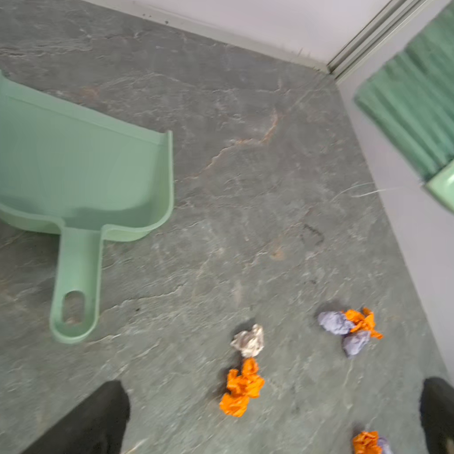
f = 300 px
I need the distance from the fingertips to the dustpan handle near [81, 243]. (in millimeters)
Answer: 198 mm.
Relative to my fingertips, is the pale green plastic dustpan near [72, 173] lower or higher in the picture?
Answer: Higher.
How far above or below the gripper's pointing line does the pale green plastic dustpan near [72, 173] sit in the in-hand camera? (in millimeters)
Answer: 12 mm up.
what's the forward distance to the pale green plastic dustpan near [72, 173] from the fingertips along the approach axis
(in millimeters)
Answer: 195 mm.
